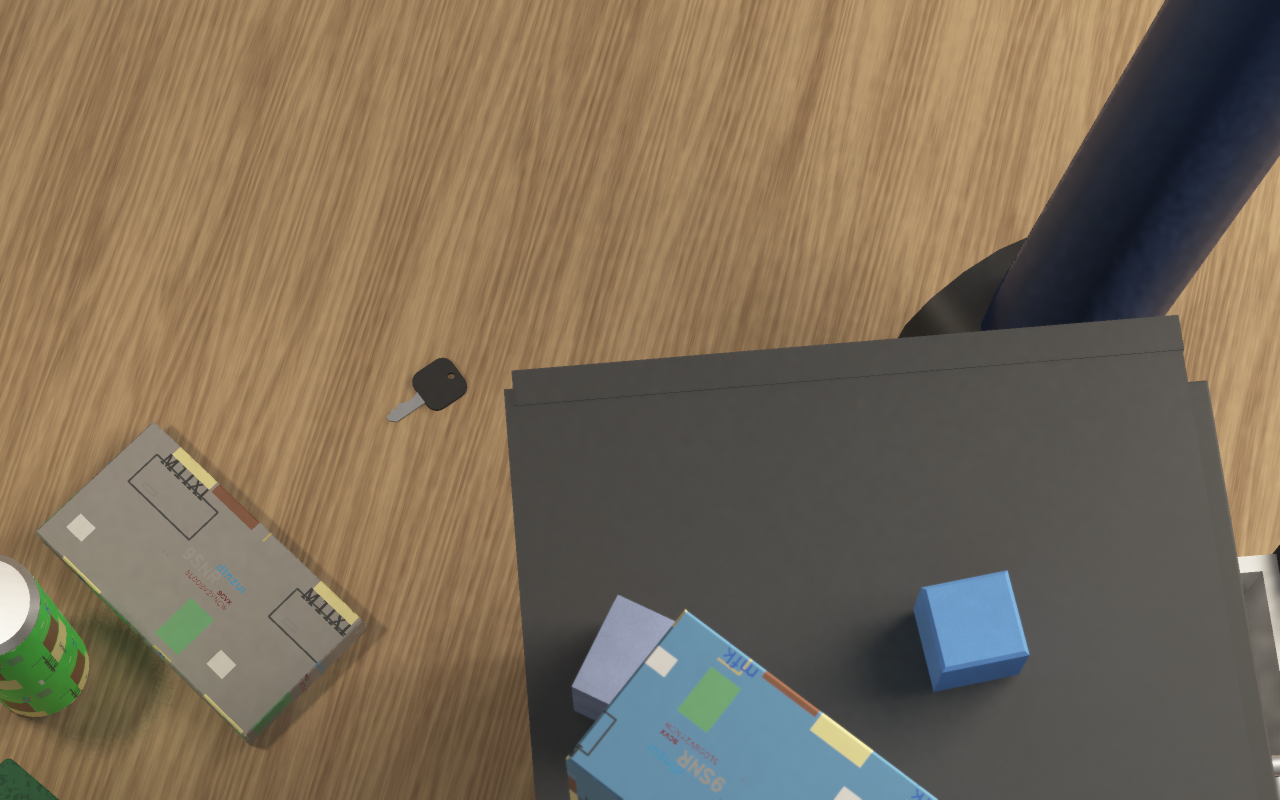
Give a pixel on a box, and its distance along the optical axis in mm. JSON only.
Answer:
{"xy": [202, 582], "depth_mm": 1436}

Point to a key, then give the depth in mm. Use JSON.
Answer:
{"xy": [432, 389], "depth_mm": 1492}

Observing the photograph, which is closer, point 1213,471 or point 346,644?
point 1213,471

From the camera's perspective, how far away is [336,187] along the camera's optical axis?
60.48 inches

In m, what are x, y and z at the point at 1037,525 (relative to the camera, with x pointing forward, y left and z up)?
(1.020, -0.150, -0.047)

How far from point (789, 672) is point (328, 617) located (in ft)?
1.580

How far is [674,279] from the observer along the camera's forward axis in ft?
4.978

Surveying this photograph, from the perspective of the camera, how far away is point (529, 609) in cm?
100.9

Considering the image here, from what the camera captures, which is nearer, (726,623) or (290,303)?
(726,623)

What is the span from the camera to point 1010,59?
61.56 inches

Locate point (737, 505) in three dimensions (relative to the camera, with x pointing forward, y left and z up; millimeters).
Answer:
(1023, -37, -40)

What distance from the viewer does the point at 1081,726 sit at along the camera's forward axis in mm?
994

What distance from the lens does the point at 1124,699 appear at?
0.998 meters

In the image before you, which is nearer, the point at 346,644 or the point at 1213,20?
the point at 1213,20

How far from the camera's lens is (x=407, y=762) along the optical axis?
1425 mm

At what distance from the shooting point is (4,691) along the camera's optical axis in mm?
1376

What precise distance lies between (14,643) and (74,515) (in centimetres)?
14.8

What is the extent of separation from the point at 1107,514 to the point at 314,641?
54.0 centimetres

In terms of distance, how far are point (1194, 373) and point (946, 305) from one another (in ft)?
0.741
